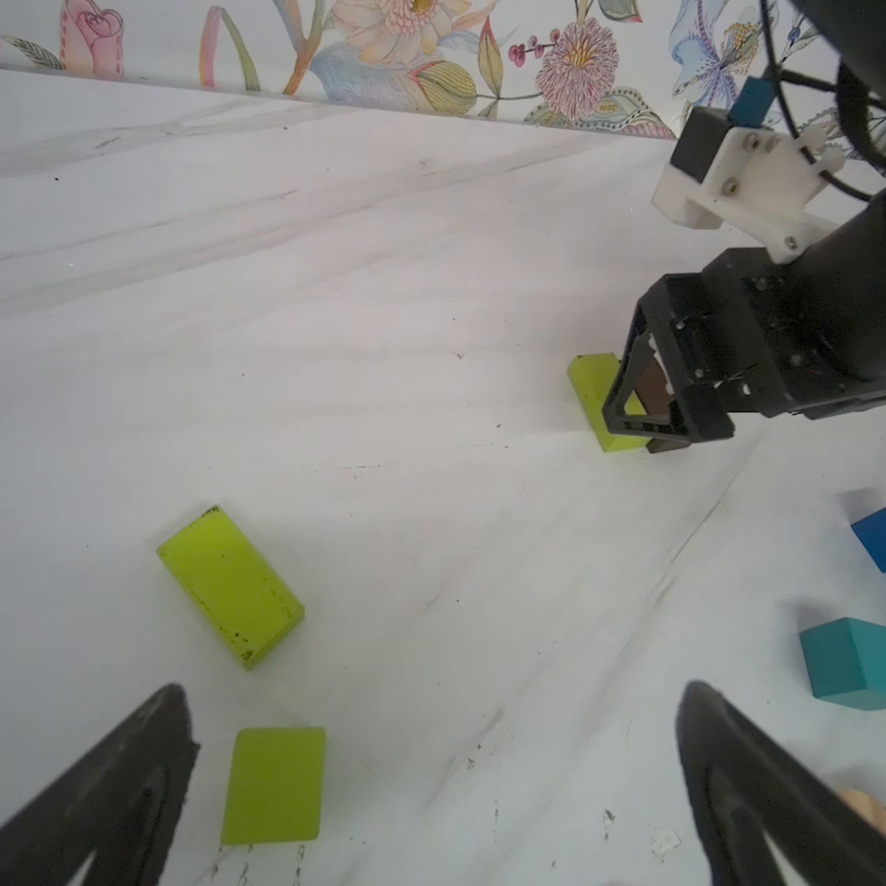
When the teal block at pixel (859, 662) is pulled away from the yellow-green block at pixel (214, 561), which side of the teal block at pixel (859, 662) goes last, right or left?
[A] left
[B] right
[A] left
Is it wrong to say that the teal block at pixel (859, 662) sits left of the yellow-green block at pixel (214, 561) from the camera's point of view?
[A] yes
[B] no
[A] yes
